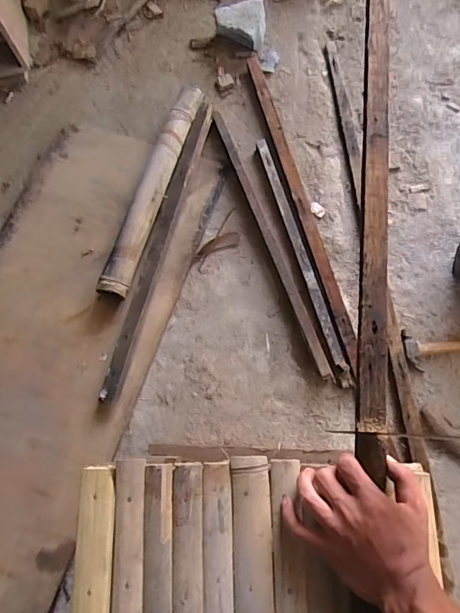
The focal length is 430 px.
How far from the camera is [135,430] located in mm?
896

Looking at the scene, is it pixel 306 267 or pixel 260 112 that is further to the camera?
pixel 260 112

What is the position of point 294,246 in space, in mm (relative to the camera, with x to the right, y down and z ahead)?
(143, -133, 964)

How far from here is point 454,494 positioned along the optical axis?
84.4 centimetres

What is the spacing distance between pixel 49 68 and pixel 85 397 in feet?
2.95

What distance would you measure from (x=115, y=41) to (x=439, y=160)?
2.983ft

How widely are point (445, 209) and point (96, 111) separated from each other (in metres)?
0.91

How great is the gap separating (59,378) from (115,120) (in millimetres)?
668

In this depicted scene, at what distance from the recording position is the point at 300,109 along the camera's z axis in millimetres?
1094

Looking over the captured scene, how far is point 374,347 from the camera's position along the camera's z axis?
1.582 ft

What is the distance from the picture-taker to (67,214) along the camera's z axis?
1.02 metres

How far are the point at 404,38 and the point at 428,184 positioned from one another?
0.47 m

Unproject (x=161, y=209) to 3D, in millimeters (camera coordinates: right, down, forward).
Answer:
(-155, -219, 972)

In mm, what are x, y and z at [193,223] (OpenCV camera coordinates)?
(-85, -193, 1005)

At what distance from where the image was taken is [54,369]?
91.0cm

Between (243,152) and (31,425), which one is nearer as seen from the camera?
(31,425)

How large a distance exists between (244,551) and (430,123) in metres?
1.10

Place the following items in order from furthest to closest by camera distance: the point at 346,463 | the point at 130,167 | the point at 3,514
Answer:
the point at 130,167
the point at 3,514
the point at 346,463

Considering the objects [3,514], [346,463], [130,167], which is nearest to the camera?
[346,463]

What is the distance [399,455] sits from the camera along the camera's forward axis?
843 millimetres

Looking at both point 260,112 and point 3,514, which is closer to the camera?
point 3,514

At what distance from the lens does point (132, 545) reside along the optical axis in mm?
451

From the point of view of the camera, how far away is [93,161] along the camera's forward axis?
1056 mm
